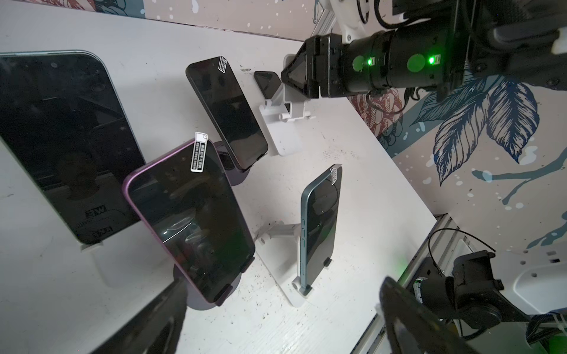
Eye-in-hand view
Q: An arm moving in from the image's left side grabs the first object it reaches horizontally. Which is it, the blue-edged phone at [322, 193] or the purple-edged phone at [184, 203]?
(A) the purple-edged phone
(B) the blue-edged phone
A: A
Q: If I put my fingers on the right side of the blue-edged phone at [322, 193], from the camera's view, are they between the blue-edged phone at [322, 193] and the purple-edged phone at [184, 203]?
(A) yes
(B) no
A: B
